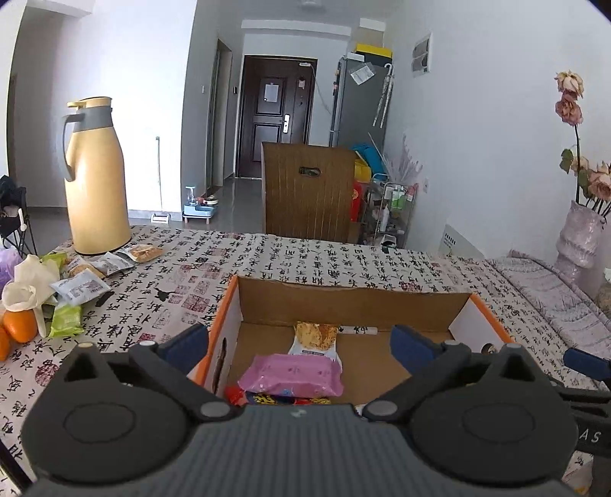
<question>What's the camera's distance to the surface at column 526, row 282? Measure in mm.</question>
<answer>The camera is 527 mm from the surface at column 526, row 282.</answer>
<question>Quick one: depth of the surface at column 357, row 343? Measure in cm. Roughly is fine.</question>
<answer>About 35 cm.</answer>
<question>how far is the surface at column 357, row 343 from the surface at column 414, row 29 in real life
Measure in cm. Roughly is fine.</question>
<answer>Looks like 271 cm.</answer>
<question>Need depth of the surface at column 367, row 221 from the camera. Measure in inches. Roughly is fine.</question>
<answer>The surface at column 367, row 221 sits about 84 in away.</answer>
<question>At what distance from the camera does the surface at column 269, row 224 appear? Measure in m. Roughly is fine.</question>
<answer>1.12 m from the camera.</answer>
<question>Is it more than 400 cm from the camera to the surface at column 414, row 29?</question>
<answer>no</answer>
